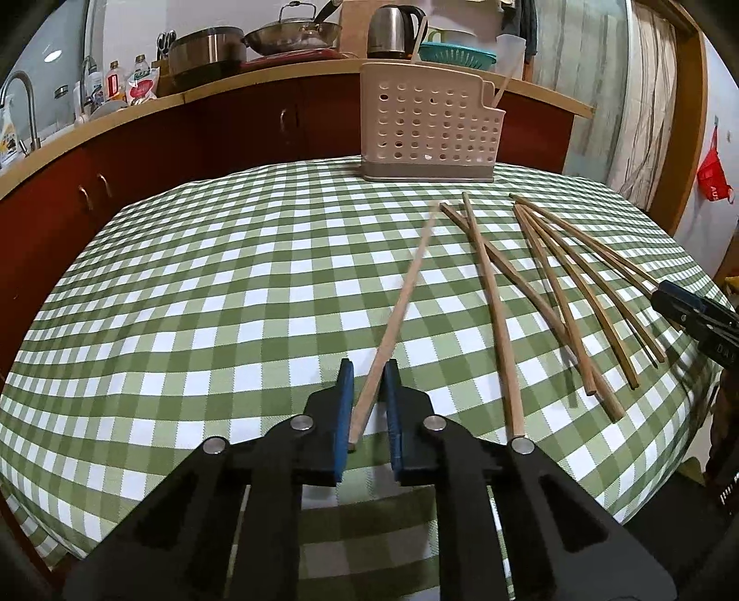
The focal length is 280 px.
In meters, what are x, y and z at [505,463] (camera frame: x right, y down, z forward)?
(0.038, 0.046, 0.063)

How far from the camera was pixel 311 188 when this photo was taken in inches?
12.13

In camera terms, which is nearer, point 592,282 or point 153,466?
point 153,466

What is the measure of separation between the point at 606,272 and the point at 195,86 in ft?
3.626

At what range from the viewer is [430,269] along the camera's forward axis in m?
0.194

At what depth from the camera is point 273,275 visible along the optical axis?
0.185 metres

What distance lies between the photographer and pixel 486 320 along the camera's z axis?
0.157 m

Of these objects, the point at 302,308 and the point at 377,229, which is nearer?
the point at 302,308

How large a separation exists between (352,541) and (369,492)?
0.072ft

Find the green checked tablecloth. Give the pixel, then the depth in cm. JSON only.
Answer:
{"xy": [222, 287], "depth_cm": 17.6}

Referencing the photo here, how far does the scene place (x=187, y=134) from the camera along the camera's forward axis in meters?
0.613

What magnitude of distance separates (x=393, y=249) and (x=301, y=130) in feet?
1.990

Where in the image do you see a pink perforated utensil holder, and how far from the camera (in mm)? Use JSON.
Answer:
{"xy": [427, 129], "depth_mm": 283}

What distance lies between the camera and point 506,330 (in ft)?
0.475

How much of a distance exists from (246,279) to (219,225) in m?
0.105

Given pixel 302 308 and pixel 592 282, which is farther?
pixel 592 282

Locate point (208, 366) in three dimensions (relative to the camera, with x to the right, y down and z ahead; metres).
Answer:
(-0.084, 0.036, 0.129)

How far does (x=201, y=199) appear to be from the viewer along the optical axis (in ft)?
1.003

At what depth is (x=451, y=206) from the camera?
10.87 inches
